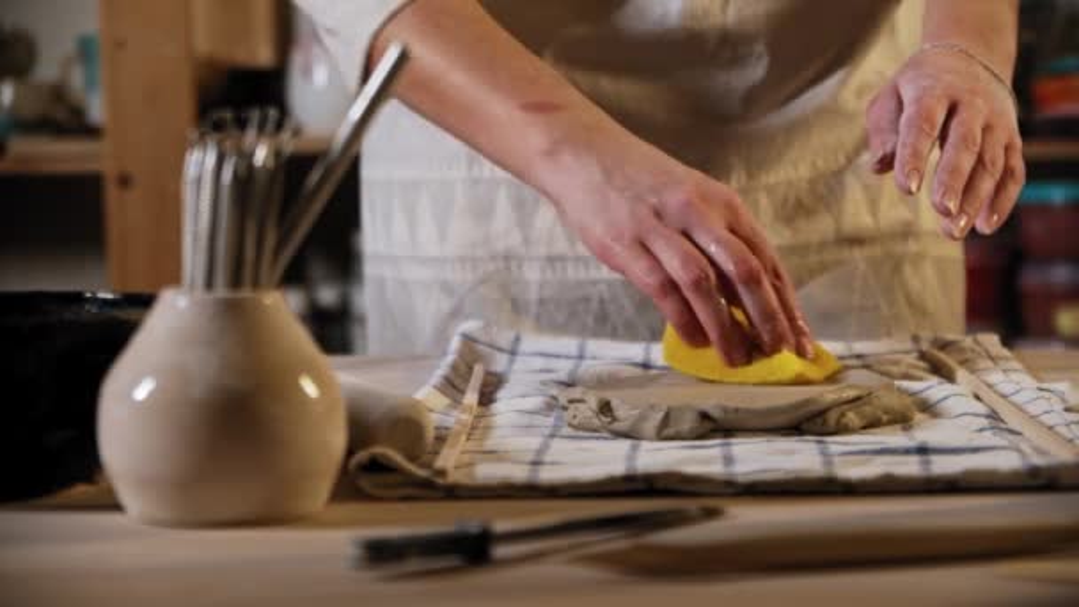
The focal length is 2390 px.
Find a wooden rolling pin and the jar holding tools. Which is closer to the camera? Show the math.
Wooden rolling pin: at (385, 419), depth ≈ 122.3 cm
Jar holding tools: at (233, 343), depth ≈ 111.1 cm
Comparison: 111.1 < 122.3
Answer: jar holding tools
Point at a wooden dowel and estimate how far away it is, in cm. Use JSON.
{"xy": [460, 425], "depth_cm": 131.9}
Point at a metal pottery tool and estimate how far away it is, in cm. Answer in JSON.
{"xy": [488, 538], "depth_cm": 107.4}
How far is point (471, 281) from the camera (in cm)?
190.4
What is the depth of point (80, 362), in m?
1.228
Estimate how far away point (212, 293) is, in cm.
112.1
